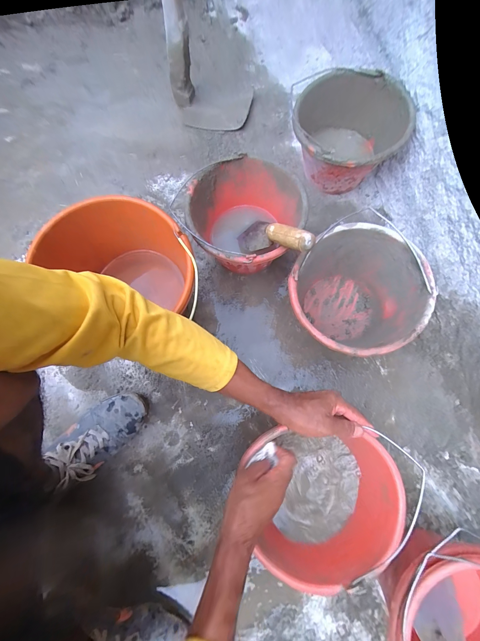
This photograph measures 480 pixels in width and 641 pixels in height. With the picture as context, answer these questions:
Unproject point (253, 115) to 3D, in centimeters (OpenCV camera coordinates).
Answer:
(4.0, -63.4, 79.8)

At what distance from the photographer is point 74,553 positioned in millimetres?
517

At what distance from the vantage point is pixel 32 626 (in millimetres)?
323

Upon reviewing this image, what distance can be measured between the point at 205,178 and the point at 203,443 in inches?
22.12

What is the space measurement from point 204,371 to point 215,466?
32.0cm

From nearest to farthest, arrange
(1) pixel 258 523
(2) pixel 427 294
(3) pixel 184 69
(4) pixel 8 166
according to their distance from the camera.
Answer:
(1) pixel 258 523 → (2) pixel 427 294 → (3) pixel 184 69 → (4) pixel 8 166

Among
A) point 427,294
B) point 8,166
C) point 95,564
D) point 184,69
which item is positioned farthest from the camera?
point 8,166

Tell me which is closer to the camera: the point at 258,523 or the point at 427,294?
the point at 258,523

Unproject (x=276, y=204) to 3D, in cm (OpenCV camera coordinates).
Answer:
(9.0, -28.4, 63.1)

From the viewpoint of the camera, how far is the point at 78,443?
0.488 metres

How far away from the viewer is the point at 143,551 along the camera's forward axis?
0.520m

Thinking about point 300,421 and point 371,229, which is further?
point 371,229

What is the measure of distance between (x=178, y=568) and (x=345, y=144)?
1.089 m

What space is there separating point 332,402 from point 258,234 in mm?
413

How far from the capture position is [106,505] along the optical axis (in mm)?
535

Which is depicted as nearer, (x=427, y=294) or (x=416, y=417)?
(x=427, y=294)

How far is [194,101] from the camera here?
0.856 metres

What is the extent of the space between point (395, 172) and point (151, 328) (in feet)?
2.335

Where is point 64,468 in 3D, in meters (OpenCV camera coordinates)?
(-0.308, 0.260, 0.453)

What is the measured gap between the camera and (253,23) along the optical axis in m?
0.916

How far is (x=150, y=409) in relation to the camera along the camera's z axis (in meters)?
0.568

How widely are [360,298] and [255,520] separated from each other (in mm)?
498

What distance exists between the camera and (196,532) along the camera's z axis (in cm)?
52.4
